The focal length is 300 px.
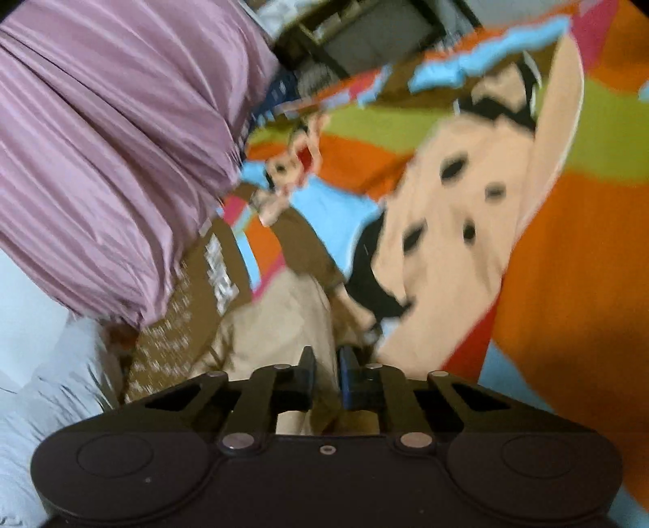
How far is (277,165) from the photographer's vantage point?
0.74 meters

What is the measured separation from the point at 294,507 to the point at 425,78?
0.49 metres

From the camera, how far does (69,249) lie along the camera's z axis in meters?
0.98

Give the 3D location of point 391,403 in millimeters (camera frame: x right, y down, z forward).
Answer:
(17, 32, 74)

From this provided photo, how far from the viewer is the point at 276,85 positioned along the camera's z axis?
1093 millimetres

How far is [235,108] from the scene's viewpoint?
1185 millimetres

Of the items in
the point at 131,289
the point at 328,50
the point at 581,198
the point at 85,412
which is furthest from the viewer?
the point at 131,289

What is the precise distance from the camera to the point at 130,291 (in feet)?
3.77

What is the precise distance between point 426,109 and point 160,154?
3.707 ft

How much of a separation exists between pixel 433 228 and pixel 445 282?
0.05 metres

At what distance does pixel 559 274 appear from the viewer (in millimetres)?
96

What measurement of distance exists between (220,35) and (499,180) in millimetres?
1538

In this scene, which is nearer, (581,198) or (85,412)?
(581,198)

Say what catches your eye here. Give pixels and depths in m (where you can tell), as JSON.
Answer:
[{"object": "colourful cartoon cover", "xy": [466, 224], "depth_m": 0.181}, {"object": "shelf", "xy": [364, 28], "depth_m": 1.305}, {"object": "beige garment", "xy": [280, 320]}, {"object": "pink curtain", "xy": [102, 141], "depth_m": 0.901}]

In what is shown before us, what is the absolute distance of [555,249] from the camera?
0.10 meters

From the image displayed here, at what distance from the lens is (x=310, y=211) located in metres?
0.49

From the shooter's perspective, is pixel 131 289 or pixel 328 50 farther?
pixel 131 289

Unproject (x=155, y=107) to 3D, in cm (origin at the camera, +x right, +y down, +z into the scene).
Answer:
(-76.4, -76.4, 102.6)
